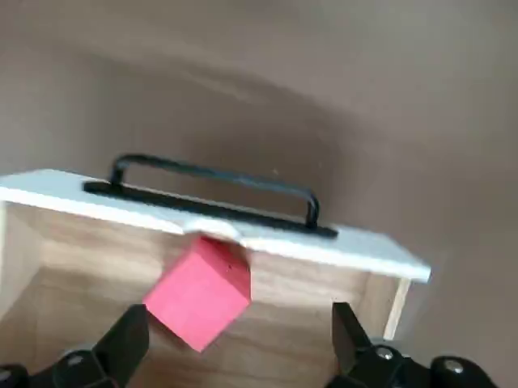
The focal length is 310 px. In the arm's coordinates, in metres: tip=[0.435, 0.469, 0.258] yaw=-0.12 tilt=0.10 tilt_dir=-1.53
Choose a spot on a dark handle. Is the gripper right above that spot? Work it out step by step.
Dark handle: pixel (123, 162)
Going straight down, the gripper lands at: (250, 195)
Error right in the image ~ -0.096 m
Error up in the image ~ 0.062 m
Image right, in the arm's axes = (cos(yaw), sin(yaw)) = (cos(-0.12), sin(-0.12)) = (0.993, -0.120)
Image up, in the arm's axes = (-sin(yaw), cos(yaw)) = (0.120, 0.993)
Move = error right * image right + error up * image up = -0.096 * (0.993, -0.120) + 0.062 * (0.120, 0.993) = (-0.088, 0.073) m
New position = tip + move = (0.435, 0.469) + (-0.088, 0.073) = (0.347, 0.542) m
Length of the move = sqrt((-0.088)**2 + 0.073**2) = 0.114 m
Lined up (within 0.02 m)? 0.114 >= 0.02, so no
